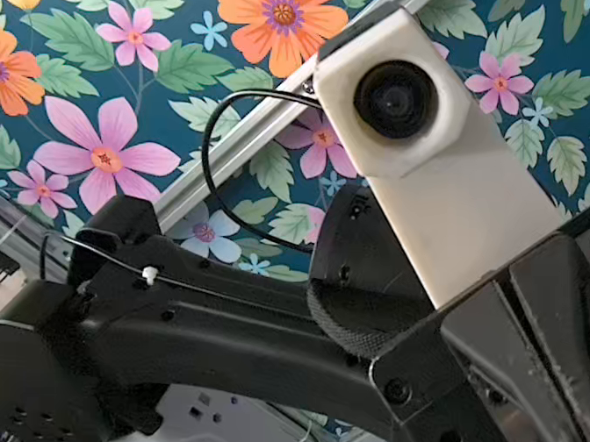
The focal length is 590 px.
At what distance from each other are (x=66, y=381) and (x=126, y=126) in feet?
1.400

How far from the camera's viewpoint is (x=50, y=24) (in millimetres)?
723

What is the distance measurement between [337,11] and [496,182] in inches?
19.25

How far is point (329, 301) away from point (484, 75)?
435mm

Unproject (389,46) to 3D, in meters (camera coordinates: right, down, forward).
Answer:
(0.024, -0.042, 0.156)

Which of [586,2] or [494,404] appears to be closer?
[494,404]

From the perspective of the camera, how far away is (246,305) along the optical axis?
13.29 inches

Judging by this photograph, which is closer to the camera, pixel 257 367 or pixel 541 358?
pixel 541 358

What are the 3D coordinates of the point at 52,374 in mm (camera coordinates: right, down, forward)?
(-111, 74, 368)

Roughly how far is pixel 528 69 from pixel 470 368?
523 millimetres

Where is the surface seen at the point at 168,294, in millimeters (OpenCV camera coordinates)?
(-58, 36, 352)

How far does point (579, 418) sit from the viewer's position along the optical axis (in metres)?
0.104

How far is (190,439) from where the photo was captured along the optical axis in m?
0.427

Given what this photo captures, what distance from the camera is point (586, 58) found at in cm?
57.7

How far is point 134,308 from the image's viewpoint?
1.150 ft

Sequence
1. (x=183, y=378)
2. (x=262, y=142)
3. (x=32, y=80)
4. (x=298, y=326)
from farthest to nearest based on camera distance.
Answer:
(x=32, y=80) > (x=262, y=142) > (x=183, y=378) > (x=298, y=326)

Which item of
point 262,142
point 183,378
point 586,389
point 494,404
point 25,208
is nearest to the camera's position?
point 586,389

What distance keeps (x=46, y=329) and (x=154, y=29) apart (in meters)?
0.410

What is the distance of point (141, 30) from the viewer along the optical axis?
70.0cm

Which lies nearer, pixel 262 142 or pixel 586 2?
pixel 586 2

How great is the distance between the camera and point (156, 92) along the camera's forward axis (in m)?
0.729

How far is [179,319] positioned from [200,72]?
16.15 inches

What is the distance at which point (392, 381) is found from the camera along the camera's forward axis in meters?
0.180
